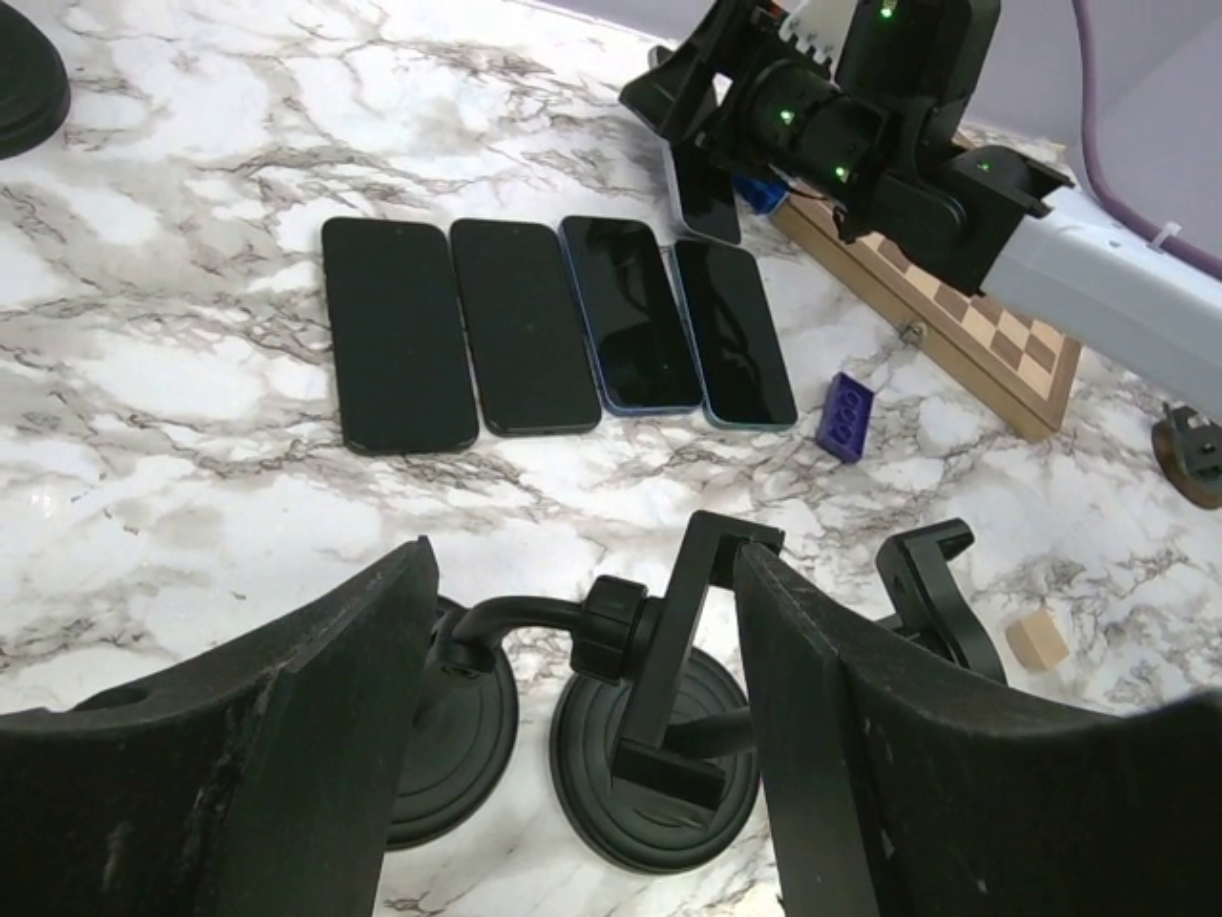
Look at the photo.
**To drag a cursor across this photo from the dark phone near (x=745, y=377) to the small wooden cube near (x=1037, y=640), which way would you move the mouse, right or left?**
right

**If the camera were pointing due north, would the small wooden cube near (x=1037, y=640) be east or west of the dark phone?**
east

**Claim one: the dark phone is bigger than the small wooden cube near (x=1037, y=640). Claim two: the small wooden cube near (x=1037, y=640) is bigger than the dark phone. Which claim is false, claim one or claim two?**
claim two

**Is a small cleared corner of the counter enough for the dark phone if it's enough for the small wooden cube near (x=1037, y=640)?**
no

